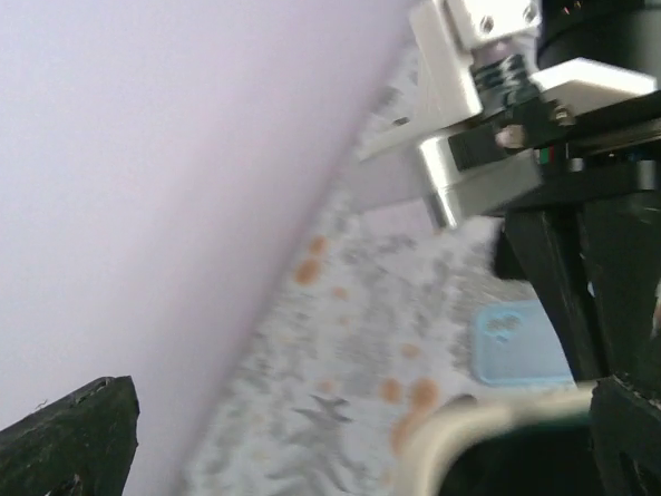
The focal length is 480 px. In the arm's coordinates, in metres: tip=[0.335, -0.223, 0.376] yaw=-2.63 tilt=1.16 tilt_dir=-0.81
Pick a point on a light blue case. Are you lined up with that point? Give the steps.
Light blue case: pixel (519, 359)
Going straight down, the gripper lands: below the image
Gap right in the image ≈ -0.038 m
Gap up in the image ≈ 0.147 m
Image right, in the arm's axes = (cos(yaw), sin(yaw)) = (cos(-2.63), sin(-2.63)) = (-0.872, -0.490)
Image up, in the arm's axes = (-sin(yaw), cos(yaw)) = (0.490, -0.872)
Move = gap right · image right + gap up · image up = -0.038 · (-0.872, -0.490) + 0.147 · (0.490, -0.872) = (0.105, -0.110) m
New position = tip + move = (0.335, -0.223) + (0.105, -0.110) = (0.440, -0.333) m
Length of the move = √(0.105² + (-0.110)²) = 0.152 m
Lined up (within 0.02 m)? 0.152 ≥ 0.02, so no
